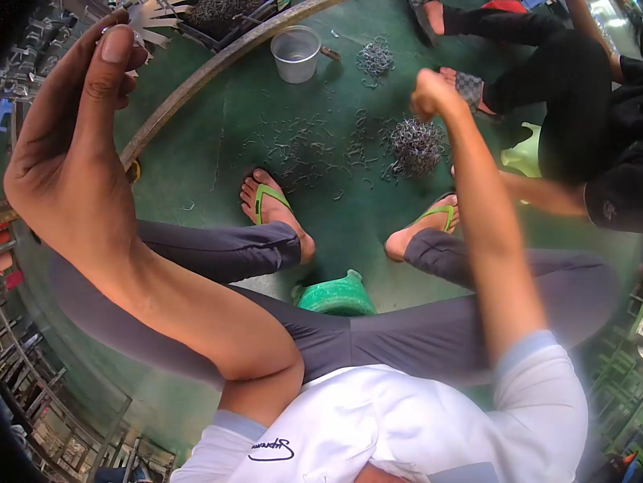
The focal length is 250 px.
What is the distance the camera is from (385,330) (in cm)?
36.8

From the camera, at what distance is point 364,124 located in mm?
576

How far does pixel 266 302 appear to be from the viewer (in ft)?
1.270

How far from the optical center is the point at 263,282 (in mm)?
646

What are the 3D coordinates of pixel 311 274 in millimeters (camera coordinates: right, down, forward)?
(-29, 91, 679)

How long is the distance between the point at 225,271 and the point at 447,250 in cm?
43.2

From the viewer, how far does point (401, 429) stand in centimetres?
16.7

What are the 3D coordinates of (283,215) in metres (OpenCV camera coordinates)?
(-0.083, -0.056, 0.536)

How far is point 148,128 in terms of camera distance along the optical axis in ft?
1.285

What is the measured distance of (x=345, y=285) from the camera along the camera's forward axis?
579 mm

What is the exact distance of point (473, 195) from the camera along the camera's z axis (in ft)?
0.938

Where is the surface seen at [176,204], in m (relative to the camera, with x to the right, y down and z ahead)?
(-0.398, -0.098, 0.590)

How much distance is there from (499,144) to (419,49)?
39.4cm

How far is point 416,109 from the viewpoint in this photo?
37.9cm

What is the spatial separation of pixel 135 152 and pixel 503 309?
2.385 feet

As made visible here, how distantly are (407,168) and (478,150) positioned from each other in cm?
34.2
